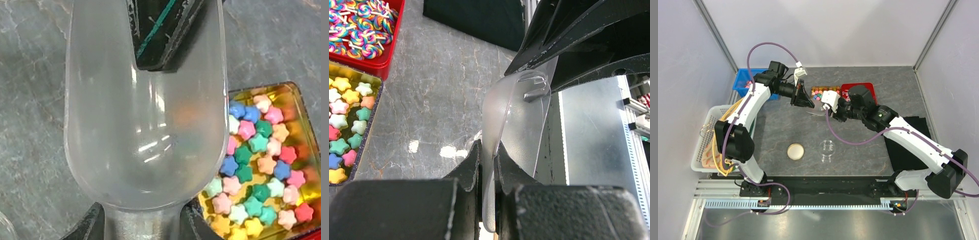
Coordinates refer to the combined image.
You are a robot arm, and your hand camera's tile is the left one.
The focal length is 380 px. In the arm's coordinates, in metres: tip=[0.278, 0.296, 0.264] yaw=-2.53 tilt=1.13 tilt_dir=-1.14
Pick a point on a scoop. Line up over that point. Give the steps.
Scoop: at (142, 123)
Going straight down, the gripper lands at: (144, 215)
Error right in the picture ≈ -0.002 m
Error up in the picture ≈ 0.037 m
Picture right, in the arm's axes = (cos(yaw), sin(yaw)) = (cos(-2.53), sin(-2.53)) = (-0.819, -0.574)
Picture up, in the arm's axes = (-sin(yaw), cos(yaw)) = (0.574, -0.819)
Move = error right * picture right + error up * picture up = -0.002 * (-0.819, -0.574) + 0.037 * (0.574, -0.819) = (0.023, -0.029) m
Goal = tip + move = (0.278, 0.296) + (0.023, -0.029) = (0.301, 0.267) m
Distance to move = sqrt(0.023^2 + (-0.029)^2) = 0.037 m
Already lined up (within 0.02 m)? 0.037 >= 0.02, so no
